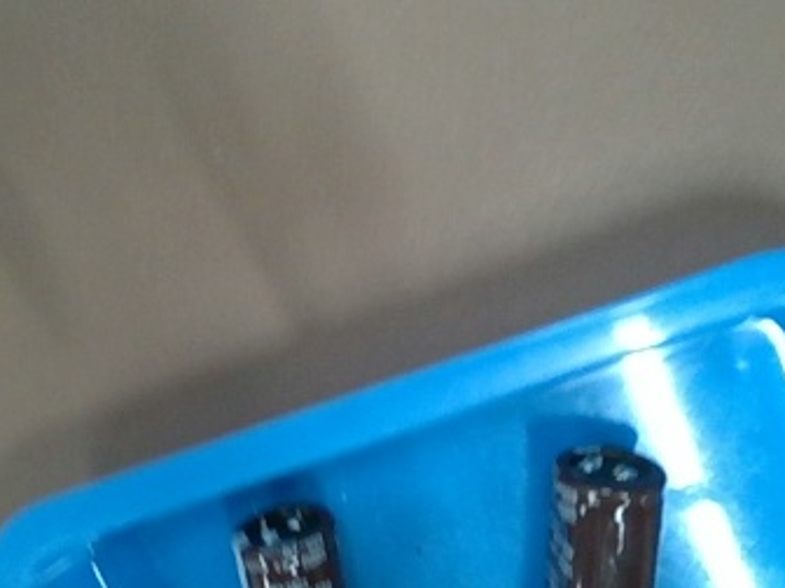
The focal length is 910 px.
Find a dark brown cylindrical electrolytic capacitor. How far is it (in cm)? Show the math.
Pixel: (608, 488)
Edge pixels: (550, 562), (652, 572)
Size in pixels = √((652 - 550)² + (572 - 562)²) = 102 px
Real size ≈ 2.7 cm
Distance from the camera = focal length · real size / size in pixels = 910 · 2.7 / 102 = 24.1 cm
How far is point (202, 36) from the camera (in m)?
0.235
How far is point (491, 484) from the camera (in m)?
0.265
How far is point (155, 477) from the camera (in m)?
0.240
